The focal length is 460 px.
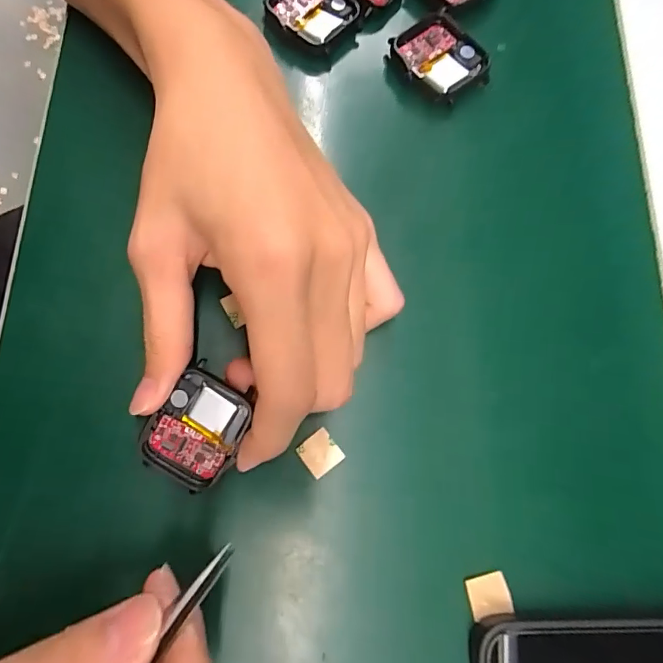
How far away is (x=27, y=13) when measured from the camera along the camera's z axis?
1010 millimetres

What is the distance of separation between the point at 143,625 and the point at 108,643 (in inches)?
0.41

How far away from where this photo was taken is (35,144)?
96.5cm

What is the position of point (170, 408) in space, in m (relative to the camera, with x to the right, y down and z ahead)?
(-0.067, 0.030, 0.184)

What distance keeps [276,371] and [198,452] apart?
0.210 ft

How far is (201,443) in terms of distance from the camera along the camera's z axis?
7.31 inches

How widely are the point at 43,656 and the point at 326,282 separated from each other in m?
0.137

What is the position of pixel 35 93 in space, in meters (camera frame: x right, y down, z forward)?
(-0.715, -0.574, 0.975)

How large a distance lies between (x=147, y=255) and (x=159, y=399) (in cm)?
5.6

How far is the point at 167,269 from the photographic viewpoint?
165 millimetres

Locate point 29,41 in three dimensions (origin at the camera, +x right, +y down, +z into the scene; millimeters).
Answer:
(-749, -719, 991)

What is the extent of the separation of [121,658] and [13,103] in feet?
4.131

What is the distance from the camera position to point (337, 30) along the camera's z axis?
0.228m

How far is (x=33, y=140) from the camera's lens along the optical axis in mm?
962

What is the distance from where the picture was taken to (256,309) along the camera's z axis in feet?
0.470

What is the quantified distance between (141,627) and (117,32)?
0.753ft

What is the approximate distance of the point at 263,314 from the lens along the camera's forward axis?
5.65 inches

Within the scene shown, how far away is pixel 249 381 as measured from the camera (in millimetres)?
189
